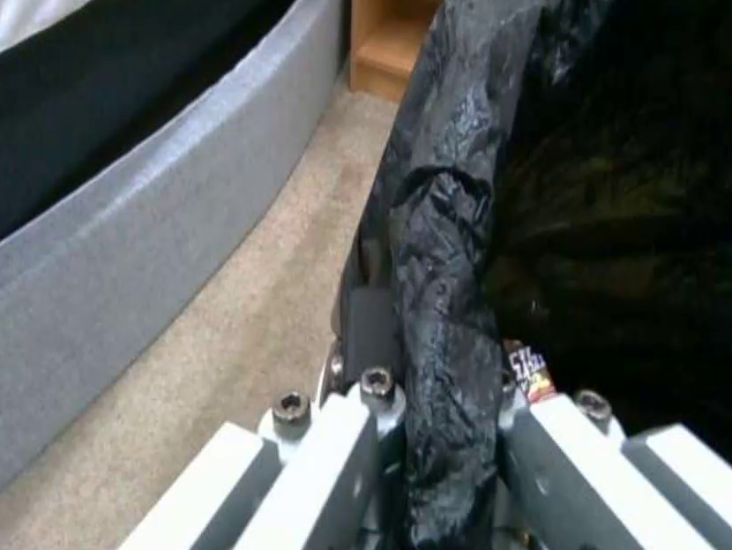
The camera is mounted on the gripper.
Measured from the camera, the spot at [291, 80] is 70 cm away.
In the real scene, the spot at [56, 229] and the spot at [242, 92] are separated by 27 cm, point to point.
The spot at [186, 23] is at a depth of 53 cm.
Relative to the camera, the spot at [56, 229] sits at a depth of 43 cm.
The direct distance between the spot at [160, 225] and the spot at [155, 100] works out to 11 cm.
The distance of the spot at [186, 23] from the spot at [291, 80] is about 20 cm.
